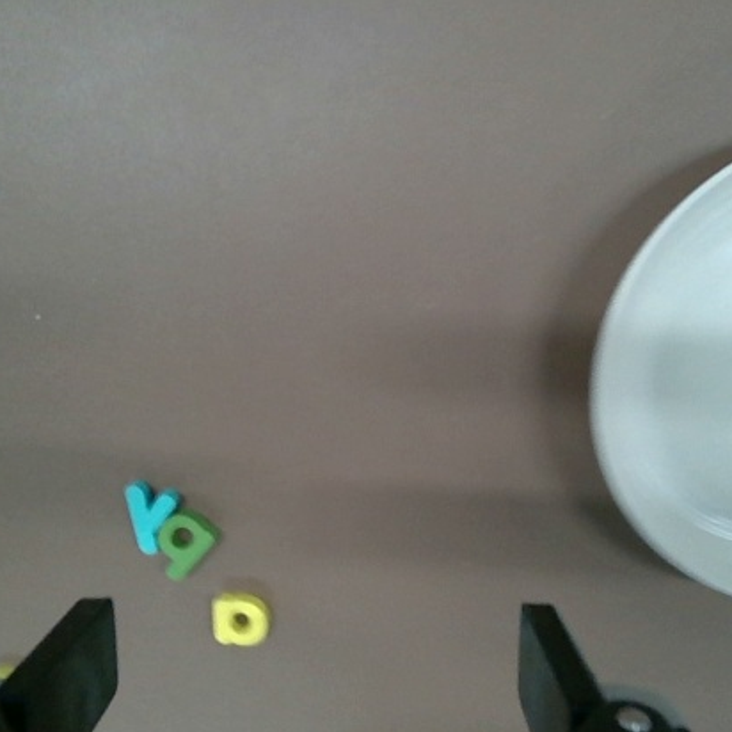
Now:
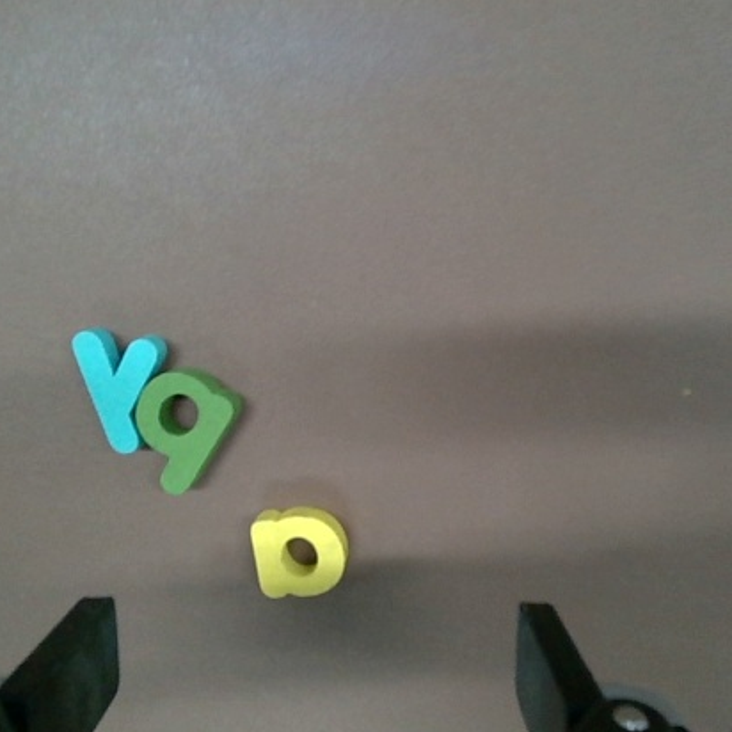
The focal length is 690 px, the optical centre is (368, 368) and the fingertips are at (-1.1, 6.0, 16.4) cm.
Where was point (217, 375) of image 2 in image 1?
[207, 516]
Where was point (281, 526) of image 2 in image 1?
[233, 606]
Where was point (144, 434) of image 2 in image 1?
[160, 545]
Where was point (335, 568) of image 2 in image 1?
[261, 632]
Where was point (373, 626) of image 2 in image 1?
[281, 667]
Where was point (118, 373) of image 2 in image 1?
[150, 511]
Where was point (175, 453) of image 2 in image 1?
[176, 558]
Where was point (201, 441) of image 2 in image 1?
[193, 553]
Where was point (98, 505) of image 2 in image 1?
[126, 579]
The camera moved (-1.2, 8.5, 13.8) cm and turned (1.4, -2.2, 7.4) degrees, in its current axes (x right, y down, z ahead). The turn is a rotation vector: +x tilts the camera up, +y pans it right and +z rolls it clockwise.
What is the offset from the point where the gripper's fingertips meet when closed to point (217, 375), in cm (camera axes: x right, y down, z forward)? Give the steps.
Match in image 1: (207, 516)
Lens distortion: small
Corrected for the turn = (207, 516) rotated by (-1.4, 2.2, -7.4) degrees = (255, 550)
Disparity in y = 550 − 375 = 175 px
Pixels from centre = 550 − 368 = 182 px
Depth = (focal length × move down − pixels from centre × move ahead) / disparity = (690 × 8.5 − 182 × 13.8) / 175 = (5865 − 2511.6) / 175 = 3353.4 / 175 = 19.2 cm
Right of the camera = (x − centre x) × depth / focal length = (217 − 368) × 19.2 / 690 = -4.2 cm
Down from the camera = (y − centre y) × depth / focal length = (375 − 368) × 19.2 / 690 = 0.2 cm
From the fingertips = (right, down, depth) − fingertips = (-4.2, 0.2, 19.2) − (-1.1, 6.0, 16.4) = (-3.1, -5.8, 2.8) cm
Between the fingers? no
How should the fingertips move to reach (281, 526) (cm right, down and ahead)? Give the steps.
Match in image 1: (233, 606)
Lens distortion: small
Corrected for the turn = (233, 606) rotated by (-1.4, 2.2, -7.4) degrees = (292, 637)
Disparity in y = 637 − 526 = 111 px
Pixels from centre = 637 − 368 = 269 px
Depth = (focal length × move down − pixels from centre × move ahead) / disparity = (690 × 8.5 − 269 × 13.8) / 111 = (5865 − 3712.2) / 111 = 2152.8 / 111 = 19.4 cm
Right of the camera = (x − centre x) × depth / focal length = (281 − 368) × 19.4 / 690 = -2.4 cm
Down from the camera = (y − centre y) × depth / focal length = (526 − 368) × 19.4 / 690 = 4.4 cm
From the fingertips = (right, down, depth) − fingertips = (-2.4, 4.4, 19.4) − (-1.1, 6.0, 16.4) = (-1.3, -1.6, 3.0) cm
Between the fingers? no
